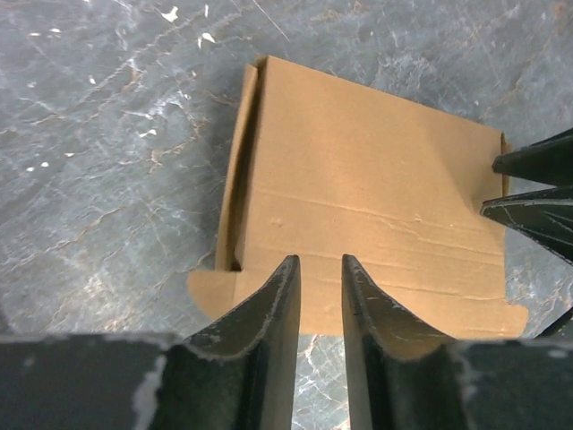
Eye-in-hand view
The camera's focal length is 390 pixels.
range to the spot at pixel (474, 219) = 262 mm
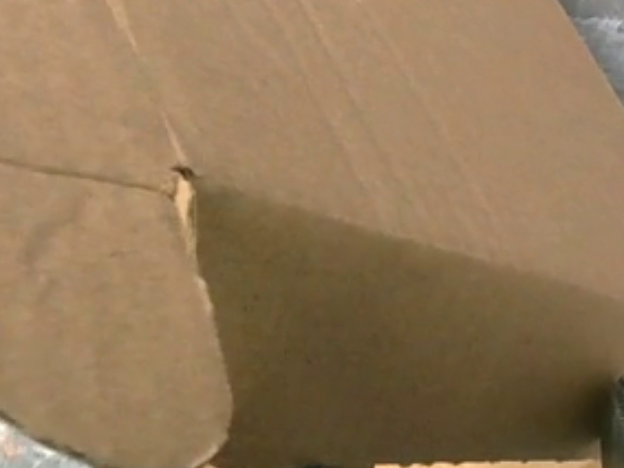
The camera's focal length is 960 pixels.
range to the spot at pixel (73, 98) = 99 mm
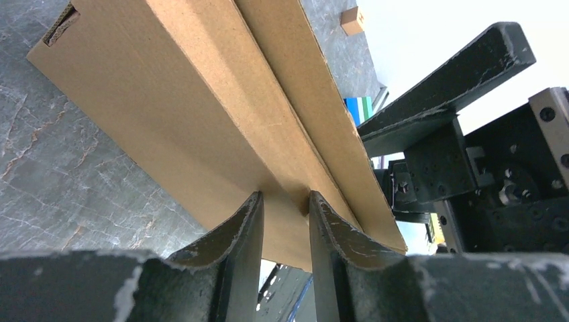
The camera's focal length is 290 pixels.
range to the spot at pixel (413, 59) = 597 mm
